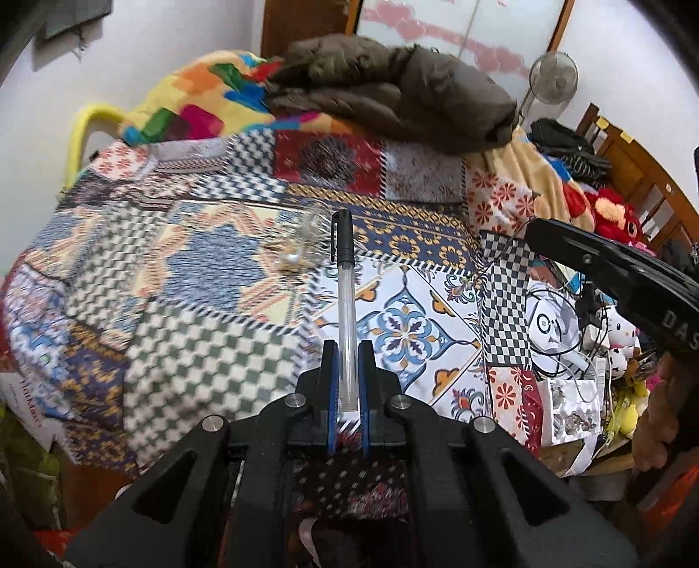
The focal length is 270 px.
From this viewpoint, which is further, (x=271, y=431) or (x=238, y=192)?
(x=238, y=192)

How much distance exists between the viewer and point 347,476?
0.752 ft

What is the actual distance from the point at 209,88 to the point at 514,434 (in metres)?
0.944

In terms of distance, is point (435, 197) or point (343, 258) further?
point (435, 197)

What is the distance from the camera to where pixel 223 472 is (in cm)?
5.3

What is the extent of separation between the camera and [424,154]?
436 millimetres

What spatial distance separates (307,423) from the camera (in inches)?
2.86

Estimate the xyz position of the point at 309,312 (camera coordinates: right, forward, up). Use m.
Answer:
(-0.042, 0.278, -0.032)

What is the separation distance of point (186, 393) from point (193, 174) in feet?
1.508

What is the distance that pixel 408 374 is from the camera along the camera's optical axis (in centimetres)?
25.5

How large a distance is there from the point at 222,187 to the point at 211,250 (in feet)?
0.439

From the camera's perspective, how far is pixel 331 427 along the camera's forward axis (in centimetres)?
7.2

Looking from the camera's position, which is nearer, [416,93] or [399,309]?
[399,309]

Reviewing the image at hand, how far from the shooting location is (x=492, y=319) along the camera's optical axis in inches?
14.96

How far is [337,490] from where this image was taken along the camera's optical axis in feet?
0.756

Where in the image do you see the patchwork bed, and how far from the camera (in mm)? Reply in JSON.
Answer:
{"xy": [210, 280], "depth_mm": 279}

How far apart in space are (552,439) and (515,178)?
51.5cm

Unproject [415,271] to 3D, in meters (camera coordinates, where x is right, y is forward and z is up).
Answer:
(0.082, 0.330, 0.012)
